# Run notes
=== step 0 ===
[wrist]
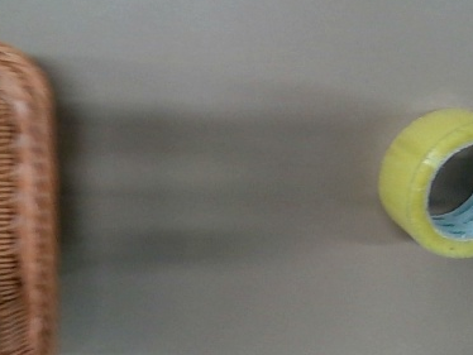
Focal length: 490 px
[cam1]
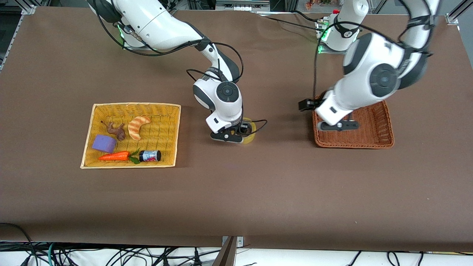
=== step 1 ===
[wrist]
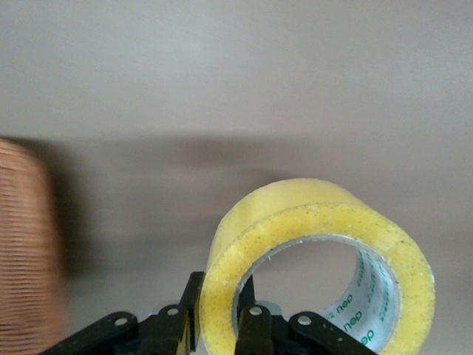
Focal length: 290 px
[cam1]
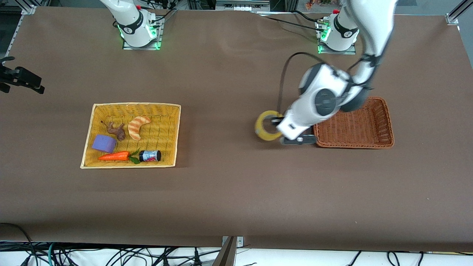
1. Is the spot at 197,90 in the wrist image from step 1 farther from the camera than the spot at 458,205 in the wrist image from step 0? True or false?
False
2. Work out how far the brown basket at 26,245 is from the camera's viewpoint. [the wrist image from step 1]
Around 243 mm
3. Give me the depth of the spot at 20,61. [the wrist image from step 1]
Around 237 mm
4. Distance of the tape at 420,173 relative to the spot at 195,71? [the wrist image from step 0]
Around 180 mm
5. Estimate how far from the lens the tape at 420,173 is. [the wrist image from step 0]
Around 365 mm
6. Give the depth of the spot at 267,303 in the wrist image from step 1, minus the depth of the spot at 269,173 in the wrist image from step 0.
-65 mm
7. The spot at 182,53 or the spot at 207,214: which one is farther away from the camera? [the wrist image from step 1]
The spot at 207,214
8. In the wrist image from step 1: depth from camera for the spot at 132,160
Around 273 mm
